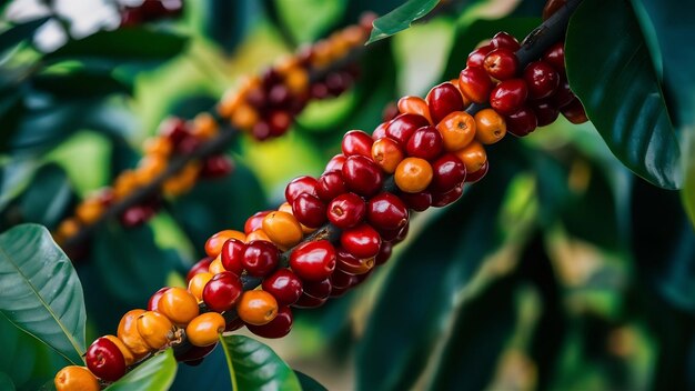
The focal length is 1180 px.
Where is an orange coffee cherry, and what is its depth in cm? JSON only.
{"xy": [132, 333], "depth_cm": 38.7}
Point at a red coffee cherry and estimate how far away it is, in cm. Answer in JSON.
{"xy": [313, 260], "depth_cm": 38.4}
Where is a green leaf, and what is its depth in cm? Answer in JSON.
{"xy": [121, 47], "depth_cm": 59.6}
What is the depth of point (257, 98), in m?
0.675
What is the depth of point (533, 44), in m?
0.406
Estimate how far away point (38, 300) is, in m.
0.414
